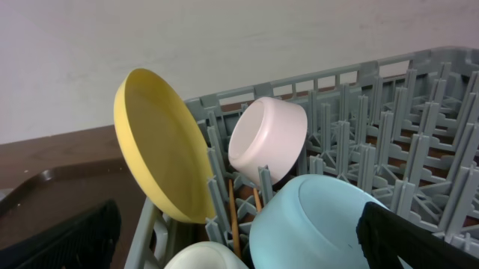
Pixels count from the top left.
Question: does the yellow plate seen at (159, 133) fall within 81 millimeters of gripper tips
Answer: no

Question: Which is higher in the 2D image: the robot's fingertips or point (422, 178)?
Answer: point (422, 178)

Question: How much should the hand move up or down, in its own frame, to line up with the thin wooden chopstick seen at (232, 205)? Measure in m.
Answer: down by 0.133

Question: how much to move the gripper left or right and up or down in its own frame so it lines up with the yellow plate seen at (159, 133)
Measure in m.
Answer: left by 0.089; down by 0.042

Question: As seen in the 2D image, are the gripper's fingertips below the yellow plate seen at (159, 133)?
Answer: yes

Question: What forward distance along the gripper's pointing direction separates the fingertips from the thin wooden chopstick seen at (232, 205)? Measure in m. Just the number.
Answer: 0.163

